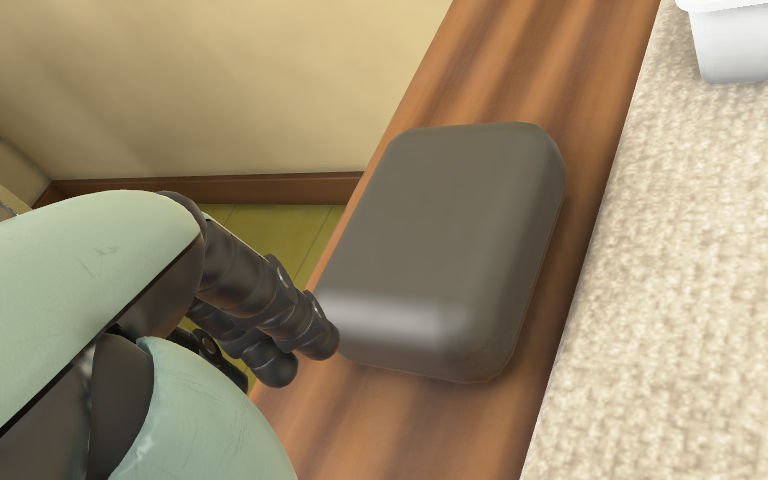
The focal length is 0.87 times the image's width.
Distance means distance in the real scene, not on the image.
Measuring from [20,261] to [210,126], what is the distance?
5.194ft

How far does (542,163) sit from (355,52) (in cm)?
96.5

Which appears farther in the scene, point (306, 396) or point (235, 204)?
point (235, 204)

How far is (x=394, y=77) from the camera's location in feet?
3.96

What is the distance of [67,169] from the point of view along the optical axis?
7.114 ft

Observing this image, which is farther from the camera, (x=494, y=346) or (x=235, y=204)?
(x=235, y=204)

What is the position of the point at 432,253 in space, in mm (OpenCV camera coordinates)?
(19, 5, 266)

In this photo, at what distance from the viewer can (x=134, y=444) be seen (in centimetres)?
8.1

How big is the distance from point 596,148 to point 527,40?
112 mm

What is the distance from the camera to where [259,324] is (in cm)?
18.0

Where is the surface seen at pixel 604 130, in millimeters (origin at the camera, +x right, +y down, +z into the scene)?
(109, -54, 333)

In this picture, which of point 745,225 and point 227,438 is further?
point 745,225

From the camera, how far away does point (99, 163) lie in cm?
203.0

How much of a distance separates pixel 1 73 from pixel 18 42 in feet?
0.72

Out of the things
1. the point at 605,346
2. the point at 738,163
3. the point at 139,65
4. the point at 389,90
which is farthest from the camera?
the point at 139,65

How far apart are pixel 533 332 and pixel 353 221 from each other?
0.09 m

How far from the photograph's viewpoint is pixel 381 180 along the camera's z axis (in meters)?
0.31

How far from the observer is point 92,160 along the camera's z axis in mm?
2032

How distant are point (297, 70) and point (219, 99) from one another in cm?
27.3

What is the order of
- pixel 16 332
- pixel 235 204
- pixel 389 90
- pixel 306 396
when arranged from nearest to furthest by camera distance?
pixel 16 332 → pixel 306 396 → pixel 389 90 → pixel 235 204

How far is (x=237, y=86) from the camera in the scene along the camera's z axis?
4.660 feet

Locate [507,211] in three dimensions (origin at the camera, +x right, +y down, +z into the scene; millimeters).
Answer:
(49, -11, 269)

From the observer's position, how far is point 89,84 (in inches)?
65.27
